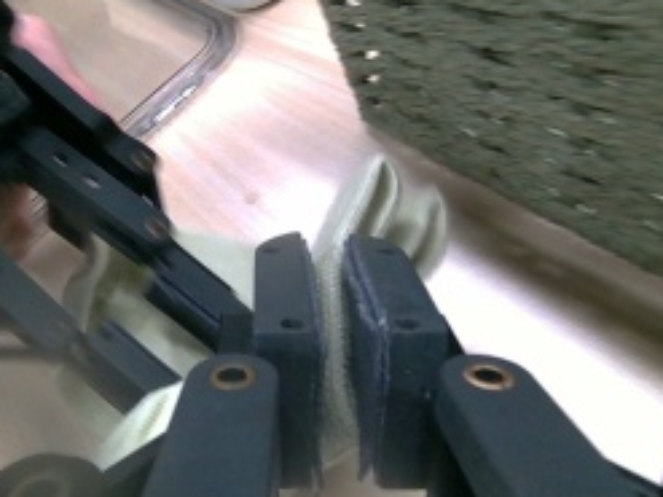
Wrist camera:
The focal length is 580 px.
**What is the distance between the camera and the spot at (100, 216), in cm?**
16.2 cm or so.

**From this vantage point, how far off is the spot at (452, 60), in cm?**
Depth: 15.9 cm.

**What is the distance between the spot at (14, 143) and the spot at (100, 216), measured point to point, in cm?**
Somewhere around 3.1 cm.

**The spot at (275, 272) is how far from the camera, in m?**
0.091 m, roughly.

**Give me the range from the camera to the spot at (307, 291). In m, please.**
0.085 m.

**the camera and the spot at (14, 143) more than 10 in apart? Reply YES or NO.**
NO

